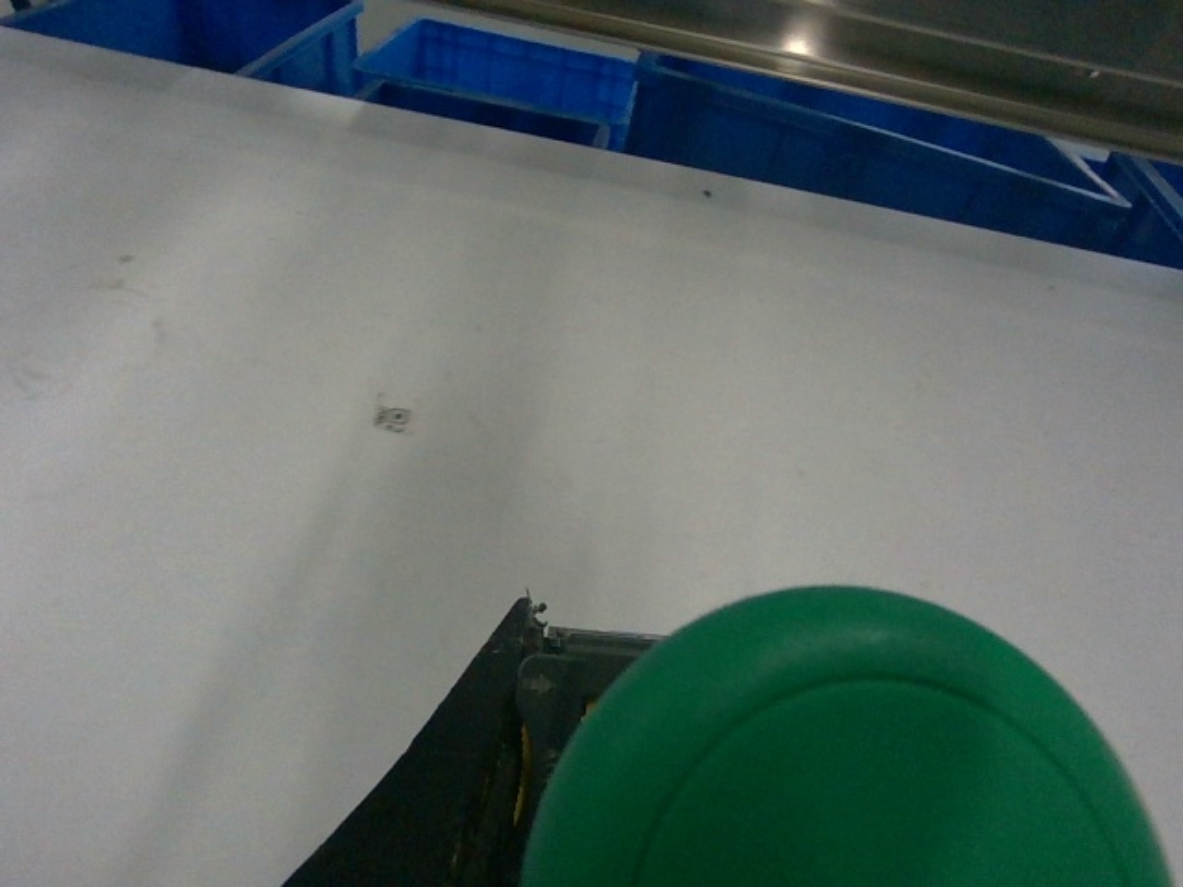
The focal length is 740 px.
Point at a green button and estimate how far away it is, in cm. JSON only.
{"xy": [851, 749], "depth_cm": 5.9}
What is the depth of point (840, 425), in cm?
34.2
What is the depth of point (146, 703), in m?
0.23
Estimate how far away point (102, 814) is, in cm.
20.8
